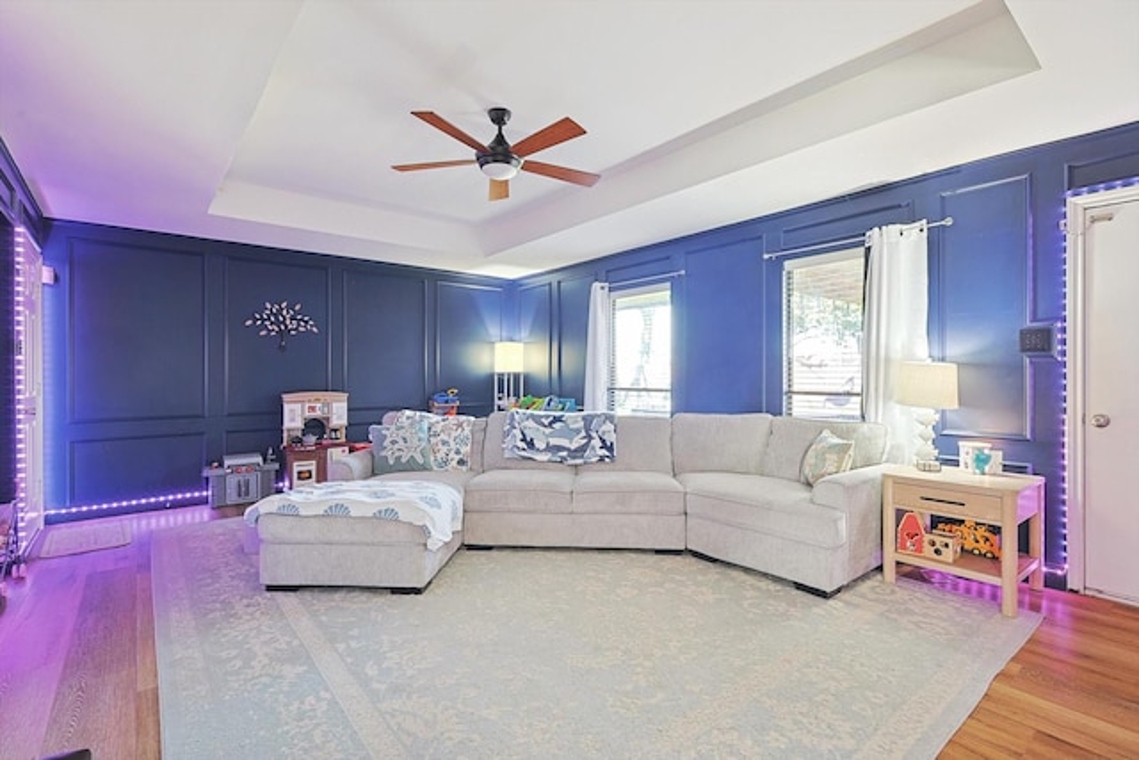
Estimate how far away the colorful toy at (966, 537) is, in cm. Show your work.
Opposite edges: (932, 529), (1000, 545)
Actual size ≈ 40.6 cm
Size in the image = √((1000 - 932)² + (545 - 529)²) = 70 px
Focal length ≈ 570 px
Distance = focal length · actual size / size in the image = 570 · 40.6 / 70 = 330.6 cm
